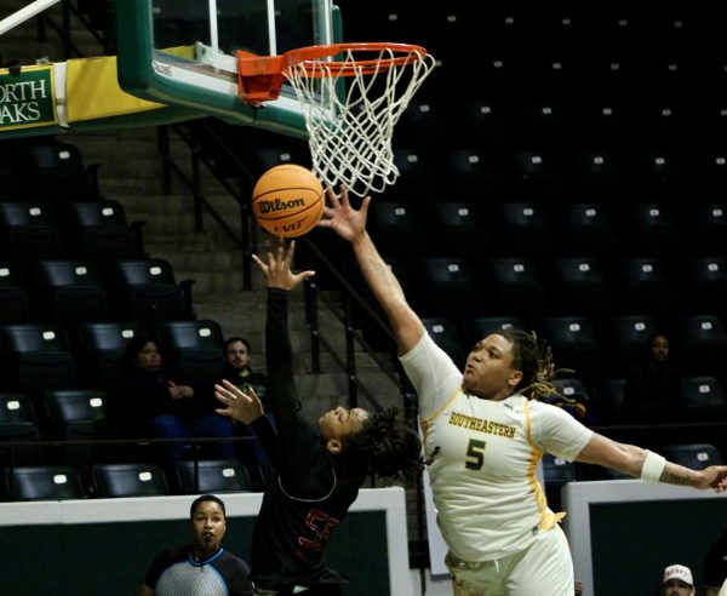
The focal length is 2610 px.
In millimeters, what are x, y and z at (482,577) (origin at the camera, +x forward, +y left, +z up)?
(10612, -485, -1136)

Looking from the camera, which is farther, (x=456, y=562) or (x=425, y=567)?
(x=425, y=567)

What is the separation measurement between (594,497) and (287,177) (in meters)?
7.74

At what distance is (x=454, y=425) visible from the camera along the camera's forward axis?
1059 centimetres

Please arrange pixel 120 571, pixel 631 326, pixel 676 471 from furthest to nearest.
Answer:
pixel 631 326 > pixel 120 571 > pixel 676 471

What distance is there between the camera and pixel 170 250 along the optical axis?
22.9 m

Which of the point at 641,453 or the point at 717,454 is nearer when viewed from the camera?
the point at 641,453

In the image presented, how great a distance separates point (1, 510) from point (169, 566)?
1856 millimetres

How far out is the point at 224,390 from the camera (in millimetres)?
10138

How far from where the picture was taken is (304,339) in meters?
21.8

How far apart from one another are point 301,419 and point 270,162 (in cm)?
1293

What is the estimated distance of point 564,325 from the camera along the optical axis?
71.5ft

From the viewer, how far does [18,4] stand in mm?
25241

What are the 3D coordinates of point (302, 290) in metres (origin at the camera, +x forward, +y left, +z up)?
(22.76, 0.53, 0.07)

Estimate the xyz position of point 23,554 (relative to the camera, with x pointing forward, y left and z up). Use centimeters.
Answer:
(1697, 221, -167)

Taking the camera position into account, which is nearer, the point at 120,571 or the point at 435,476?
the point at 435,476

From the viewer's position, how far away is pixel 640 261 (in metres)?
23.6

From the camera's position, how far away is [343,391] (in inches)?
825

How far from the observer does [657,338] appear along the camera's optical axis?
68.6 ft

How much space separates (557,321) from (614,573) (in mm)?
3474

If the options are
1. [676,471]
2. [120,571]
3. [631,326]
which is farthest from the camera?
[631,326]

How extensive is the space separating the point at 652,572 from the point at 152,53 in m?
8.35

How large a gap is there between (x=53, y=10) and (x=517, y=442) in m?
15.6
